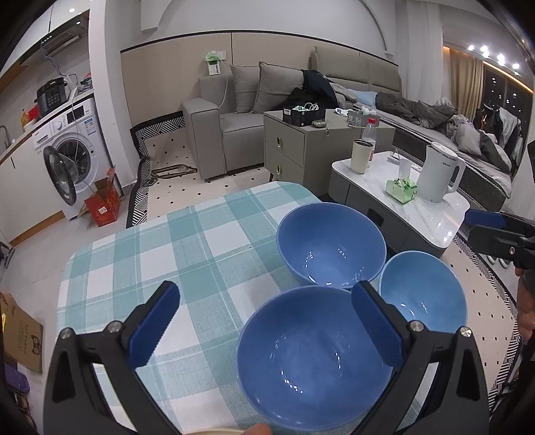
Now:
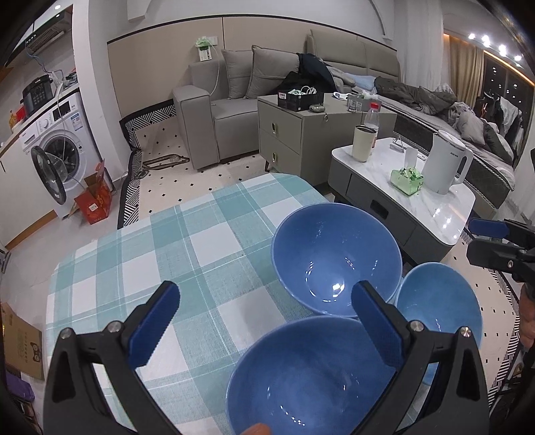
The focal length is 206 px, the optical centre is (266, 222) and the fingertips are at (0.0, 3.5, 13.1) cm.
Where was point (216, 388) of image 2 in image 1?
[223, 360]
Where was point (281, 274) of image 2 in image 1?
[286, 258]
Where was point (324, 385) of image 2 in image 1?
[321, 354]
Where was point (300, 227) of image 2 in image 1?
[301, 222]
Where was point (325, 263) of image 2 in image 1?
[323, 255]
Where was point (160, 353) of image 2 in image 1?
[172, 331]
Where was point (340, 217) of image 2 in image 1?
[335, 215]
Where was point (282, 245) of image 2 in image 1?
[285, 234]
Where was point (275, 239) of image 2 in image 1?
[279, 232]
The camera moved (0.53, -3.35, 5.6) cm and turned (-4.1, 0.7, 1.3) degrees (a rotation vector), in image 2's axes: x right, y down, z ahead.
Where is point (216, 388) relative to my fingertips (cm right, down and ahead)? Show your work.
Same point in image 1: (223, 360)
Lens distortion: too large to triangulate
Depth ≈ 19.1 cm
Right of the camera ≈ -6.3 cm
Down from the camera ≈ 21.0 cm
Offset = (right, down, depth) - fingertips = (-6.3, 21.0, 19.1) - (0.0, 3.5, 13.1) = (-6.3, 17.5, 6.0) cm
Between the fingers? no
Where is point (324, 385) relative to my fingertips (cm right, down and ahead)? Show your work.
Same point in image 1: (321, 354)
Lens distortion: too large to triangulate
Depth ≈ 18.0 cm
Right of the camera ≈ 6.9 cm
Down from the camera ≈ 19.4 cm
Offset = (right, down, depth) - fingertips = (6.9, 19.4, 18.0) - (0.0, 3.5, 13.1) = (6.9, 15.9, 4.9) cm
Between the fingers? no
